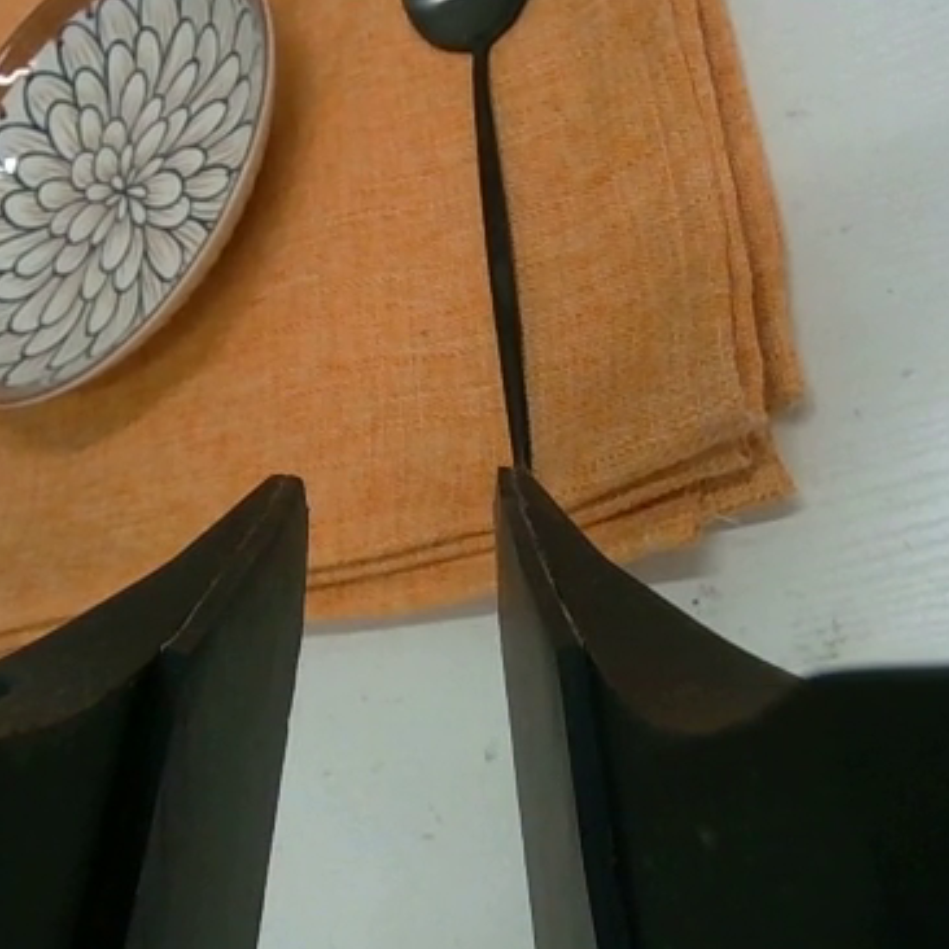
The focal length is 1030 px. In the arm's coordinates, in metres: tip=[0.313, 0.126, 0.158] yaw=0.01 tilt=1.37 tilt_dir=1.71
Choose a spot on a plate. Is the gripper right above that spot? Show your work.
Plate: pixel (99, 162)
Where the gripper would land: (706, 641)
Offset right in the picture ≈ -0.228 m
Offset up in the picture ≈ 0.223 m
Picture right, in the arm's axes = (cos(yaw), sin(yaw)) = (cos(0.01), sin(0.01)) = (1.000, 0.010)
Picture up, in the arm's axes = (-sin(yaw), cos(yaw)) = (-0.010, 1.000)
Move = offset right × picture right + offset up × picture up = -0.228 × (1.000, 0.010) + 0.223 × (-0.010, 1.000) = (-0.230, 0.221) m
Goal = tip + move = (0.313, 0.126) + (-0.230, 0.221) = (0.083, 0.347) m
Distance to move = √((-0.230)² + 0.221²) = 0.319 m
Lined up (within 0.02 m)? 0.319 ≥ 0.02, so no
